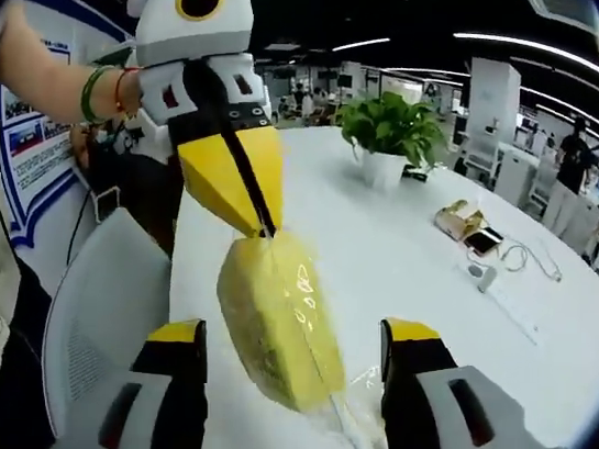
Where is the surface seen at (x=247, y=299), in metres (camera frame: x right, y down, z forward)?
(-0.021, 0.031, 0.091)

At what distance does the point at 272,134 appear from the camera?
0.11 m

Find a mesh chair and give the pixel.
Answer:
(104,324)

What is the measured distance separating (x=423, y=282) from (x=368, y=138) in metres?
0.47

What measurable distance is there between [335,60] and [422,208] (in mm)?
5829

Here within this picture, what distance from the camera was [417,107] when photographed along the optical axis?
1.917 feet

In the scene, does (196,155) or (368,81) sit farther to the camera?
(368,81)

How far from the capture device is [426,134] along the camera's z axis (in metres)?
0.60

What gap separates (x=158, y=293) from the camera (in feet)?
1.24

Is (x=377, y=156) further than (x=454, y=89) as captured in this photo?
No

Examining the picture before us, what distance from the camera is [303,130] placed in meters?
1.72

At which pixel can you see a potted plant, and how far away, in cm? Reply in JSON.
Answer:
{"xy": [389, 126], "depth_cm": 58.0}

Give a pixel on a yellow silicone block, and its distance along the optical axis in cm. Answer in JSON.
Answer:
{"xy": [275, 329], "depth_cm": 8.4}

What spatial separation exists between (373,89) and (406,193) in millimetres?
5638

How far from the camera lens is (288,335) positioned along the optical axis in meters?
0.08

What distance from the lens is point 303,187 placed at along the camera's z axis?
2.527 feet

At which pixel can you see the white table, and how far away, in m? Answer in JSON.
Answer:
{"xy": [401, 247], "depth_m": 0.488}

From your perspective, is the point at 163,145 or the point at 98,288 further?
the point at 98,288

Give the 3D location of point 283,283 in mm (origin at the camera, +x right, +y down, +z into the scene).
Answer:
(-6, 23, 89)

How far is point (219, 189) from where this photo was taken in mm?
87

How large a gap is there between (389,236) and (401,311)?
0.22m

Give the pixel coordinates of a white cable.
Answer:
[505,256]
